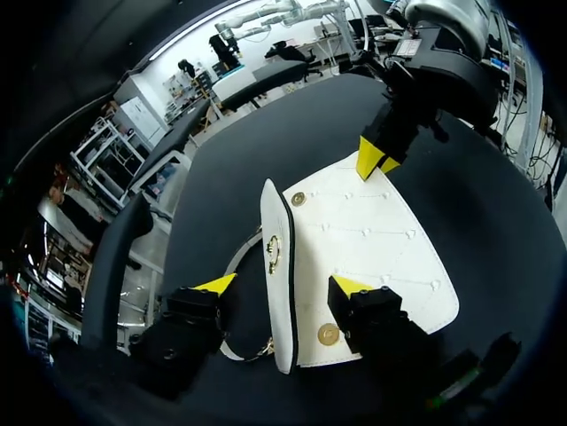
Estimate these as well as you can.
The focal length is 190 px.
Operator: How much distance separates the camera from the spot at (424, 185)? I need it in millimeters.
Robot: 200 mm
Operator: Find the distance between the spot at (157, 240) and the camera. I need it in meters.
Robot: 1.975 m
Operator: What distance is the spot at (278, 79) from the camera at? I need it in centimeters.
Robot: 114.5 cm
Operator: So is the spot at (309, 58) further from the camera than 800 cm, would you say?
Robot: no
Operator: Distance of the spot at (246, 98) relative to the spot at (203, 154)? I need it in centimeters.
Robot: 88.1 cm
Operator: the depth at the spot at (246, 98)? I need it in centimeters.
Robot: 121.1 cm
